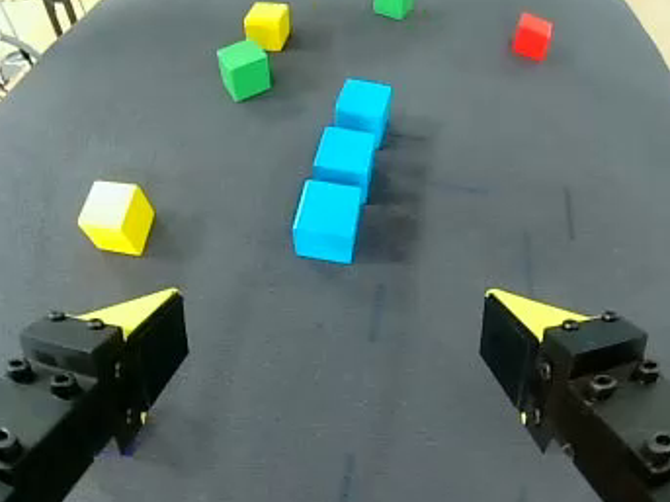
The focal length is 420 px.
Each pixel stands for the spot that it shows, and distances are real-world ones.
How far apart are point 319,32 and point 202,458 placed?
1.090 ft

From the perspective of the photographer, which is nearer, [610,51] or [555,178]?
[555,178]

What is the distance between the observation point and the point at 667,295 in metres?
0.202

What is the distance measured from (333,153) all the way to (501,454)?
18.1 centimetres

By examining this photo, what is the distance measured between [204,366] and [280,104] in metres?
0.186

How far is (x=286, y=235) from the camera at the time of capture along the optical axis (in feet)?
0.754

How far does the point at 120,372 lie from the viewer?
7.6cm

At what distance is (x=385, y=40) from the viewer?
32.0 centimetres

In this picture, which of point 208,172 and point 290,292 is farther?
point 208,172

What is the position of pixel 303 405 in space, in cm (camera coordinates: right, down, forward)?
(-1.5, 7.4, 18.6)

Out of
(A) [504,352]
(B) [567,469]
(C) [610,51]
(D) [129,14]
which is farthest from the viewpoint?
(D) [129,14]

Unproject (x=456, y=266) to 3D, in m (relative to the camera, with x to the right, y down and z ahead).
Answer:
(0.065, 0.010, 0.220)

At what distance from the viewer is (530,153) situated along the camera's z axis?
25.8 centimetres

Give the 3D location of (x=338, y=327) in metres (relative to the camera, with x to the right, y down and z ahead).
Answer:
(0.002, 0.039, 0.205)

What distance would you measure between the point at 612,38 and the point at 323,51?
1.087 feet

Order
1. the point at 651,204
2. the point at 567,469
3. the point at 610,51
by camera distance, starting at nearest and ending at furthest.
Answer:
the point at 567,469
the point at 651,204
the point at 610,51

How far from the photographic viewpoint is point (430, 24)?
1.094 ft

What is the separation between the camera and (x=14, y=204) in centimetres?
23.4

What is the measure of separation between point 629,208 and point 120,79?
0.413 m

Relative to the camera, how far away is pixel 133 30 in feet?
1.092

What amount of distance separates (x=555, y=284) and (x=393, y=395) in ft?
0.361

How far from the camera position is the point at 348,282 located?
21.6 centimetres

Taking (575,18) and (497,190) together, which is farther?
(575,18)
